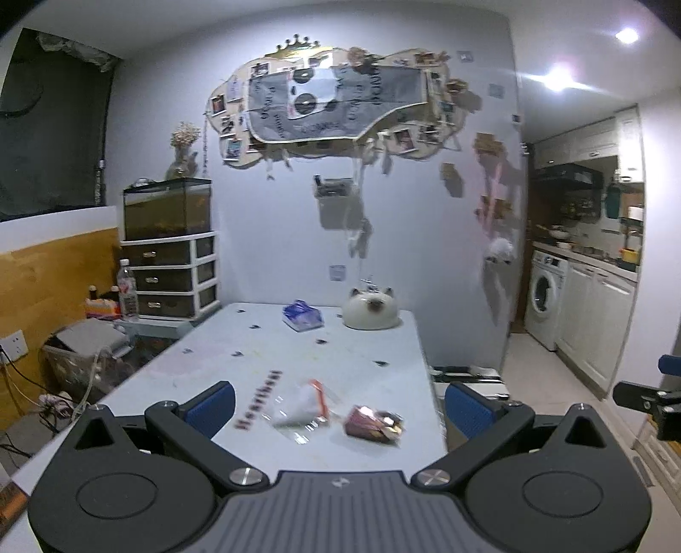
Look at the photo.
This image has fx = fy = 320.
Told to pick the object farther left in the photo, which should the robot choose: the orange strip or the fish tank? the fish tank
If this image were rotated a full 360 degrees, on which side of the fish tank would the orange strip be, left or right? right
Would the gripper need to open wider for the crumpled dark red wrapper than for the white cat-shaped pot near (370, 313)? no
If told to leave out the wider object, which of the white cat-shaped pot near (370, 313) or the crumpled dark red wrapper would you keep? the crumpled dark red wrapper
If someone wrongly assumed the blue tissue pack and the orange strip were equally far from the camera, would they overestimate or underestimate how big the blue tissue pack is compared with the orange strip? underestimate
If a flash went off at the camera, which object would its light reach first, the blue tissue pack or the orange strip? the orange strip
